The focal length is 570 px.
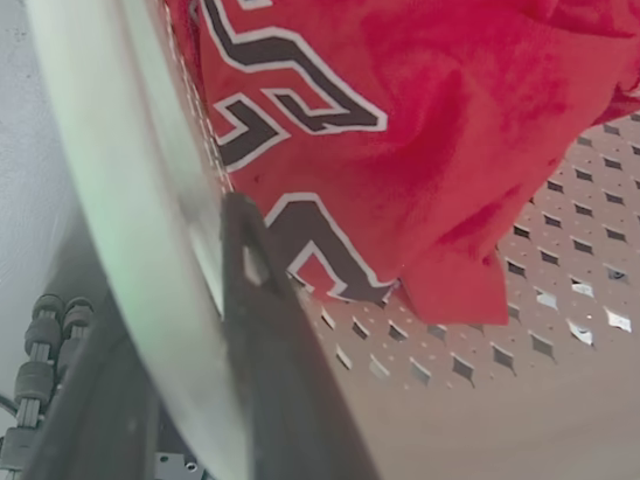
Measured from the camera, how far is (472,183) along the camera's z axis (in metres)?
0.20

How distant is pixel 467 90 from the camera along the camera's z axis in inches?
7.68

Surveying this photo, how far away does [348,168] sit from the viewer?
0.677 feet

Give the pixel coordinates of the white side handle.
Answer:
(78,65)

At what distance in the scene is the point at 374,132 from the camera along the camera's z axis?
0.662ft

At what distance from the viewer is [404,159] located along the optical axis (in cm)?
20.4

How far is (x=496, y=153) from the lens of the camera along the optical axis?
20.0 cm

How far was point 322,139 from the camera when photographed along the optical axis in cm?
20.2

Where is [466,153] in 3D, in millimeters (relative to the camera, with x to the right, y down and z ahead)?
(47, -29, 198)

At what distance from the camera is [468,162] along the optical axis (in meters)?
0.20
